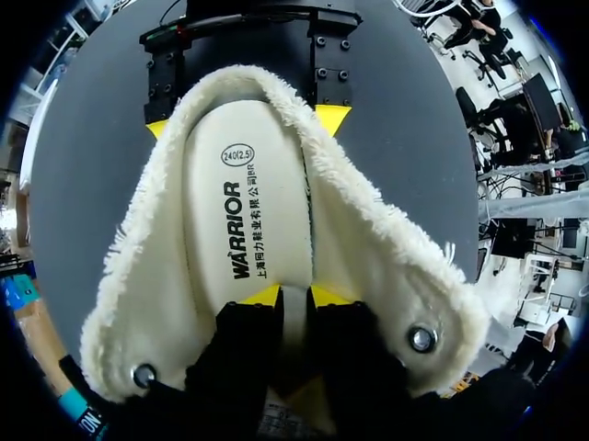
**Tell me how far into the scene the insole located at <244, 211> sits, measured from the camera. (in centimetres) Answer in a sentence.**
The z-distance from the camera to the insole located at <244, 211> is 9.4cm.

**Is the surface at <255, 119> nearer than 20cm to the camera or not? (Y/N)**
Y

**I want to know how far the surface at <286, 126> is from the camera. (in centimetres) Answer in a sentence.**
In camera coordinates, the surface at <286, 126> has a depth of 9.3cm.

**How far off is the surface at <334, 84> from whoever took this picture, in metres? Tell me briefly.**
Measured from the camera, the surface at <334, 84> is 0.085m away.

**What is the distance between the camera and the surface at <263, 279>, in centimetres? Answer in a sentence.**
Along the camera's viewing axis, the surface at <263, 279> is 9.7cm out.

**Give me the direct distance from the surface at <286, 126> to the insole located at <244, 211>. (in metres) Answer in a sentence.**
A straight line from the surface at <286, 126> to the insole located at <244, 211> would be 0.049m long.

